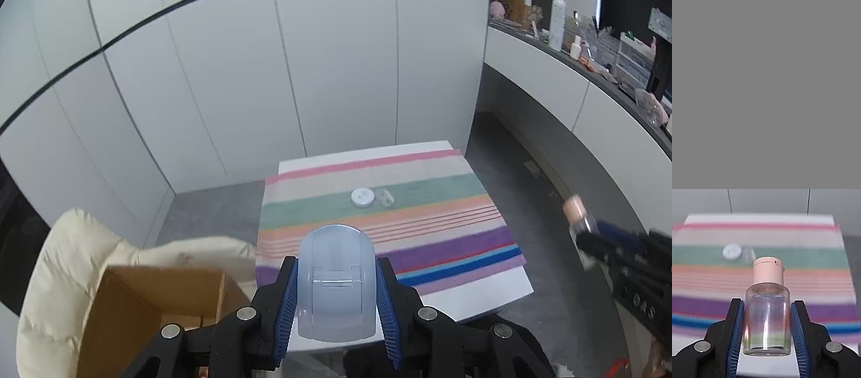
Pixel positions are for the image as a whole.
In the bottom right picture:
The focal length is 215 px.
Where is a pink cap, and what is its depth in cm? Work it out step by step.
Location: (768, 270)
Edge pixels: (753, 270), (784, 270)
Apparent size = 784 − 753 = 31 px
Actual size ≈ 2.0 cm
Depth = focal length × actual size ÷ apparent size = 215 × 2.0 ÷ 31 = 13.9 cm
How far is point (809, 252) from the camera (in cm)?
63.2
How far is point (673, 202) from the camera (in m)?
1.329
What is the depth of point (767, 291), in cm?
12.7
